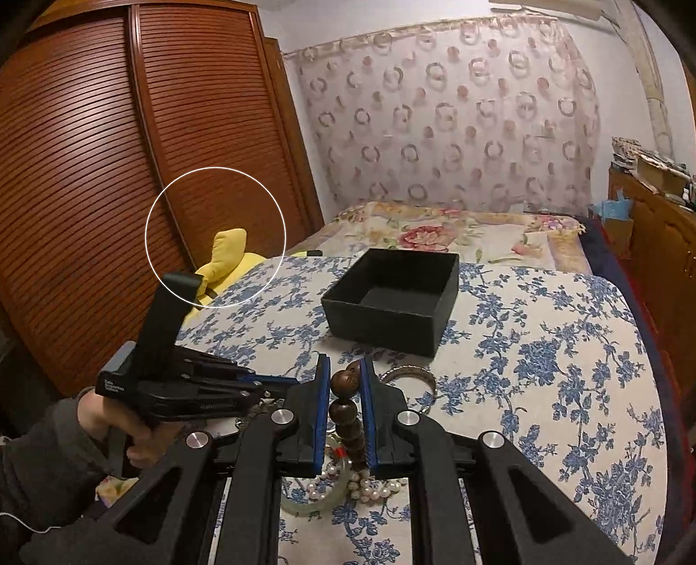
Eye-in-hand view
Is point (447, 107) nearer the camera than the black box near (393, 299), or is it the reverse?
black box near (393, 299)

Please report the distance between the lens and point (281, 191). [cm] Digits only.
131

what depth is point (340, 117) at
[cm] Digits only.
198

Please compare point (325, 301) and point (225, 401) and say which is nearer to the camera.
point (225, 401)

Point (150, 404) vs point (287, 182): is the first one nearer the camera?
yes

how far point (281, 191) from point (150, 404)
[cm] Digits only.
131

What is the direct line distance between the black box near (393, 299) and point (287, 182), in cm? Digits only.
118

